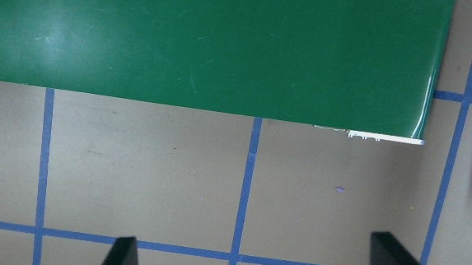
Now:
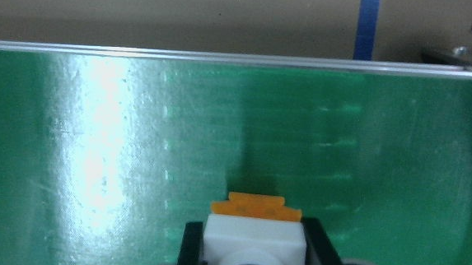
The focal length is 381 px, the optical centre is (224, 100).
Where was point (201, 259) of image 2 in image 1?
on the gripper
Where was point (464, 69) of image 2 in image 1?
out of view
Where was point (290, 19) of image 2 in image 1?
out of view
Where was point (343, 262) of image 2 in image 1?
on the gripper
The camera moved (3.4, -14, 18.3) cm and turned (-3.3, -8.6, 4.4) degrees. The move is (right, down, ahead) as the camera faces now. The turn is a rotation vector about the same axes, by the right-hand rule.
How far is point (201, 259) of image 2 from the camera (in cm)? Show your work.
Same point in image 1: it moves with the camera, so can't triangulate
Depth ≈ 13.5 cm
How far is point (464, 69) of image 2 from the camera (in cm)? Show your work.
Same point in image 1: out of view, so can't triangulate
Depth ≈ 14.8 cm
